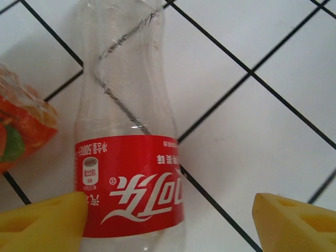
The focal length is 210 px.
(1) Tell me how far the end effector's fingertips are from the red label @ (132, 178). Report lengths in meters.
Solution: 0.021 m
